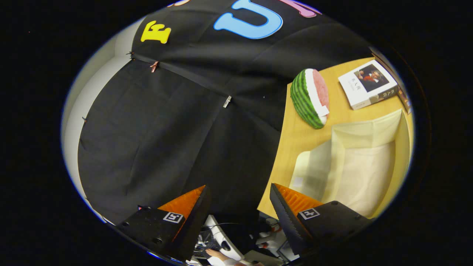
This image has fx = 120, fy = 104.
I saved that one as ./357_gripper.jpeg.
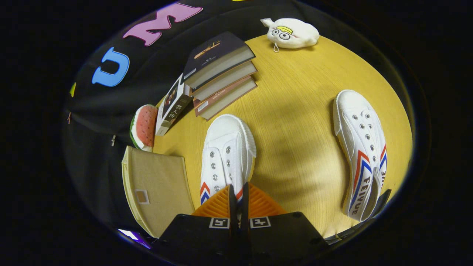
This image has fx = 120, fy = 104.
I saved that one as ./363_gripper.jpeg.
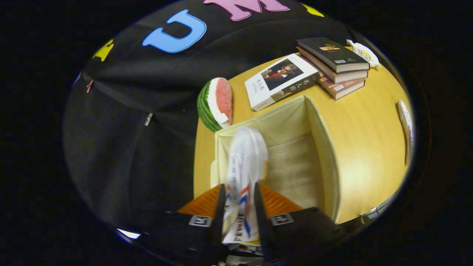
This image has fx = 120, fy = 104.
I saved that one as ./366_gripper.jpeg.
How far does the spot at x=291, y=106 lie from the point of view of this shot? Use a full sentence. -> In camera coordinates, the spot at x=291, y=106 has a depth of 17.5cm.
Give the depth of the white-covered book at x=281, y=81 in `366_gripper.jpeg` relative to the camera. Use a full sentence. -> The estimated depth of the white-covered book at x=281, y=81 in `366_gripper.jpeg` from the camera is 34.6cm.
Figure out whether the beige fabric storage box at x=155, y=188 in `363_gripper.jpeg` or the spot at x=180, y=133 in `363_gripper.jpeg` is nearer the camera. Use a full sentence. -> For the spot at x=180, y=133 in `363_gripper.jpeg` versus the beige fabric storage box at x=155, y=188 in `363_gripper.jpeg`, closer to the camera is the beige fabric storage box at x=155, y=188 in `363_gripper.jpeg`.
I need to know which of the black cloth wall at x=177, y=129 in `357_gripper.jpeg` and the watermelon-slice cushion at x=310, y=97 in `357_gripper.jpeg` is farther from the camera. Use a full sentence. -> Comparing how far the black cloth wall at x=177, y=129 in `357_gripper.jpeg` and the watermelon-slice cushion at x=310, y=97 in `357_gripper.jpeg` are from the camera, the farther is the black cloth wall.
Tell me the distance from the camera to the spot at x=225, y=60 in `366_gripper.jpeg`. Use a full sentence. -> The depth of the spot at x=225, y=60 in `366_gripper.jpeg` is 55.8cm.
